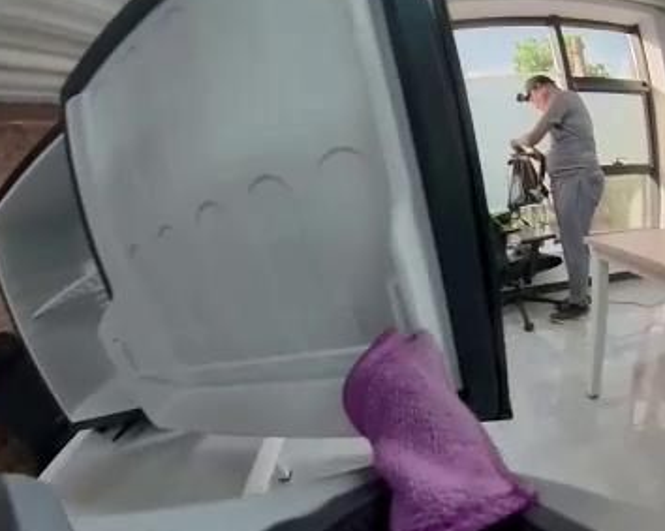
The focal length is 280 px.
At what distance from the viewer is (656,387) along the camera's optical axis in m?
0.65

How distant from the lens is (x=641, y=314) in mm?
1145

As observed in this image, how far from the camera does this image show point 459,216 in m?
0.14

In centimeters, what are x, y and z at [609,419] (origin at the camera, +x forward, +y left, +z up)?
(66.6, -109.2, -60.3)

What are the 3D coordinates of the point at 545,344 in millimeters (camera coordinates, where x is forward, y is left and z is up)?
(1319, -1250, -440)

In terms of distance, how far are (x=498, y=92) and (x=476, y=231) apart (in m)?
2.75

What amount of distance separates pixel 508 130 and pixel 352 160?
8.716ft

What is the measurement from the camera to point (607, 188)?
1883 millimetres

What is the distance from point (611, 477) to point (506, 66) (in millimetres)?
2983

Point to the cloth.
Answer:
(423,471)

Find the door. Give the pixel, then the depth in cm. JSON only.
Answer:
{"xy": [262, 194], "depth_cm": 19.8}

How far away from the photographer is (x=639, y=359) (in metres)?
0.85

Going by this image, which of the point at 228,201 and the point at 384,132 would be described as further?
the point at 228,201

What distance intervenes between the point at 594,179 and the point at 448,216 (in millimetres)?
2000

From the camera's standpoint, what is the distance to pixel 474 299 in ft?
0.50

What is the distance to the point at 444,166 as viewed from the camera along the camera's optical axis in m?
0.14

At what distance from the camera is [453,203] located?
0.476 ft

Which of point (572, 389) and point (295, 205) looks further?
point (572, 389)

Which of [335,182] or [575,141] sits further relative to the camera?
[575,141]
